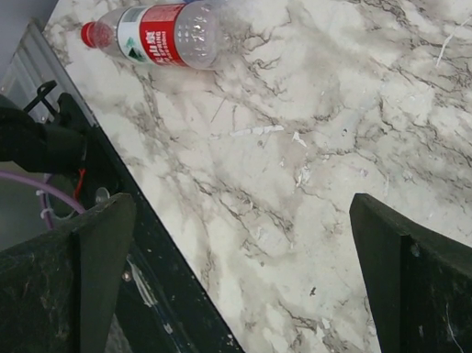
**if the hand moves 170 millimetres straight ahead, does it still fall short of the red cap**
Yes.

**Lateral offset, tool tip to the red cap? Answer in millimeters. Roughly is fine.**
left by 198

